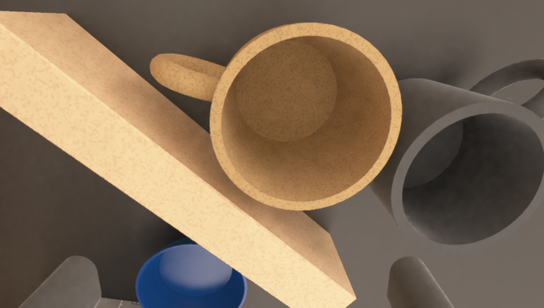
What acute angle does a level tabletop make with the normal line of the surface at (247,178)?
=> about 1 degree
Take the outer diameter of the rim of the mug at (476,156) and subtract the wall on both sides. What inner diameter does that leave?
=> about 6.4 centimeters
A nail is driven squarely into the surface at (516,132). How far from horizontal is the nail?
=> about 1 degree
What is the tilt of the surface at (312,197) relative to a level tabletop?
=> about 88 degrees
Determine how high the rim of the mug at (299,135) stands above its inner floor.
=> about 6.3 centimeters
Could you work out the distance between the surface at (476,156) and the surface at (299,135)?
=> about 10.0 centimeters
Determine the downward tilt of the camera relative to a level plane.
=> about 68 degrees
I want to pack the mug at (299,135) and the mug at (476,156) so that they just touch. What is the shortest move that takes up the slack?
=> about 0.6 centimeters
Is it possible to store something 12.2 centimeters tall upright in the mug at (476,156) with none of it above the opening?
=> no
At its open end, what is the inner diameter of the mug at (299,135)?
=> about 6.6 centimeters
